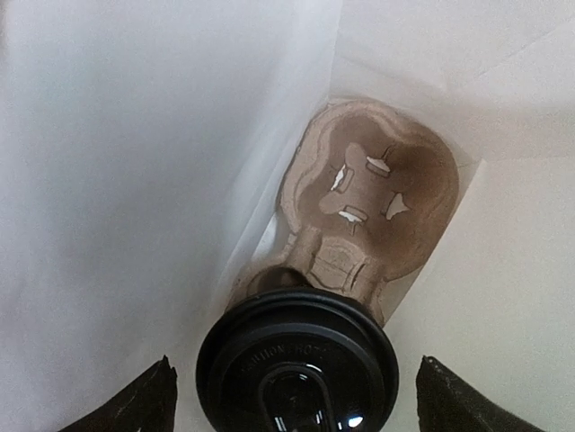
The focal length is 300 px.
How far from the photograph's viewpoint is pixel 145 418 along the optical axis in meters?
0.070

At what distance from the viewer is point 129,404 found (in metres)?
0.063

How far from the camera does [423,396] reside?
3.34 inches

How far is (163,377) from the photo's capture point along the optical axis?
8.5cm

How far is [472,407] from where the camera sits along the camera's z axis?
5.8 cm

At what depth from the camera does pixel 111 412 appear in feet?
0.190
